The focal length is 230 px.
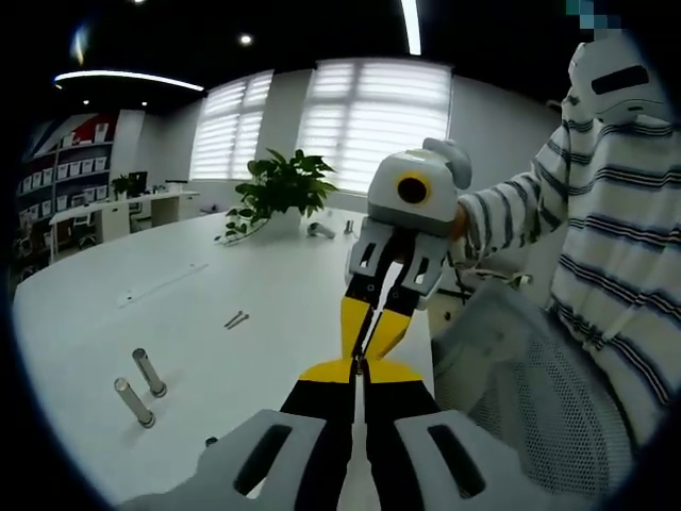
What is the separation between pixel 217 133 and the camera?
9.275ft

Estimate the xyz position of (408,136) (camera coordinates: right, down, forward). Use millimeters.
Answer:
(587, -1377, 2221)

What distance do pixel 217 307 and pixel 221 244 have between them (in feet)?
1.356

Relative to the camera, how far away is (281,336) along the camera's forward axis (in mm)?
332

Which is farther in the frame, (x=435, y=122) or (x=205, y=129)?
(x=205, y=129)

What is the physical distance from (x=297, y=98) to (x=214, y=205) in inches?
81.94

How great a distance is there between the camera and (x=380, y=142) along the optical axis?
2309mm

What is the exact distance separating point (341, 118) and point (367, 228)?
2.709 m

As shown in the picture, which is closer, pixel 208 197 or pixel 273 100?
pixel 273 100

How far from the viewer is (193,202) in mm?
2512

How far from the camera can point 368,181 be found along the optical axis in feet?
8.017

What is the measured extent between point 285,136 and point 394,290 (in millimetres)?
3010

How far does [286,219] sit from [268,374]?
2.381ft

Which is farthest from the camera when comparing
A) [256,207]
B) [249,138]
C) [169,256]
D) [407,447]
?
[249,138]

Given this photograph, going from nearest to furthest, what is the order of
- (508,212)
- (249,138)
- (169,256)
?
1. (508,212)
2. (169,256)
3. (249,138)

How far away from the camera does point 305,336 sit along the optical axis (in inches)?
13.58

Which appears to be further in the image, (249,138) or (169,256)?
(249,138)

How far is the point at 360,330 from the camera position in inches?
5.76

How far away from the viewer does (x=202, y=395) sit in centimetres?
18.7

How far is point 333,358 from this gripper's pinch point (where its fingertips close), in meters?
0.215

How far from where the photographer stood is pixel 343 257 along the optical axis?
76.0cm

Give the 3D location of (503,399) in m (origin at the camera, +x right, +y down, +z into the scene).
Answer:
(0.184, 0.174, 0.195)

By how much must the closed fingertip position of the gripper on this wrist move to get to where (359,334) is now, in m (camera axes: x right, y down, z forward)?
(-0.001, -0.009, 0.029)

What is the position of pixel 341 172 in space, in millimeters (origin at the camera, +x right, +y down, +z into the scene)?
(-171, -1008, 2495)

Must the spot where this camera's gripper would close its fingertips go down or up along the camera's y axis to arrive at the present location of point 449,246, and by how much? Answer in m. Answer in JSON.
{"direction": "up", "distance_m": 0.070}

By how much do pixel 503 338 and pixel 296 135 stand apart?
2958 mm

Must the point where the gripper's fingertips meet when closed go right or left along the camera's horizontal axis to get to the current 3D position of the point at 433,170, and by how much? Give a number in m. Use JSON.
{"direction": "right", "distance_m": 0.054}
